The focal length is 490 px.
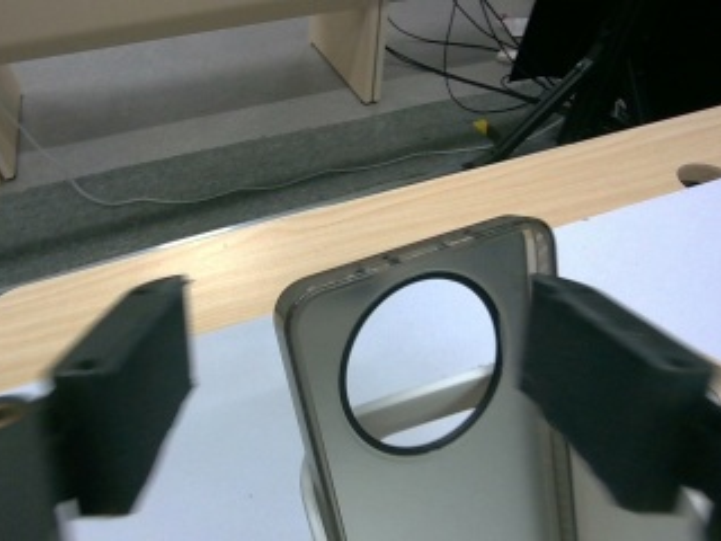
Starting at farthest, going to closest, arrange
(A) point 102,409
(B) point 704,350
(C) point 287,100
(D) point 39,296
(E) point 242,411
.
(C) point 287,100, (D) point 39,296, (B) point 704,350, (E) point 242,411, (A) point 102,409

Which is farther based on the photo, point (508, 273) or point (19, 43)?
point (19, 43)

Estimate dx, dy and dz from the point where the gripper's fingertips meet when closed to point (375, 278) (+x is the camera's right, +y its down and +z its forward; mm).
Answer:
(4, -6, 8)

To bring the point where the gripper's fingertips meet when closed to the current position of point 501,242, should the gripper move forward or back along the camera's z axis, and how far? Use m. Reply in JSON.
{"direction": "forward", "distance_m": 0.022}

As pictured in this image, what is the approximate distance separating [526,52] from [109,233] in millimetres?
1260

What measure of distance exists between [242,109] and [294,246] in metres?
1.491

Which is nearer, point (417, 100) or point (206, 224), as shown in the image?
point (206, 224)

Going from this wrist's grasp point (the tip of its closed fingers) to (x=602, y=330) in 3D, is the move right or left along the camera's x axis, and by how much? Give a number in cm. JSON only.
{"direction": "right", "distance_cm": 3.8}

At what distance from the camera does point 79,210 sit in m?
1.321

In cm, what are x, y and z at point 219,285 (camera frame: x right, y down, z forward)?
(-9.4, 1.0, 32.0)

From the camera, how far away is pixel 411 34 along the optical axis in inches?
81.57

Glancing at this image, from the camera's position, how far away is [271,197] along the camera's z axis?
1387 millimetres

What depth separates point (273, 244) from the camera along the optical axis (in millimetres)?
349

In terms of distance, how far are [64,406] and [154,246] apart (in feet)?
4.236

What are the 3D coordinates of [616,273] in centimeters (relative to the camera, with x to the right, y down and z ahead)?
(15.8, 0.2, 31.9)

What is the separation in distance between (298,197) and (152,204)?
16.55 inches

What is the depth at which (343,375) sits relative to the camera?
0.123m

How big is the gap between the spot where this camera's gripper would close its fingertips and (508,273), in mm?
49

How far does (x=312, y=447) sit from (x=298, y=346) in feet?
0.092

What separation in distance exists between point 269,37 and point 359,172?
991mm

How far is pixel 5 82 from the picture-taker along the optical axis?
1540 millimetres

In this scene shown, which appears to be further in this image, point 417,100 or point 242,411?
point 417,100

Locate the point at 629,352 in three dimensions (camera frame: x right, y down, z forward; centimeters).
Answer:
(3.8, 1.2, 7.3)

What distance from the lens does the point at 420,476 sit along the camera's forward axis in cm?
14.4

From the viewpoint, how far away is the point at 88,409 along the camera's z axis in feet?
0.204

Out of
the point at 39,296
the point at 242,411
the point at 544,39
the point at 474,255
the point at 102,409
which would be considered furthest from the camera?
the point at 544,39

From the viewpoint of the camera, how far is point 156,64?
189.7cm
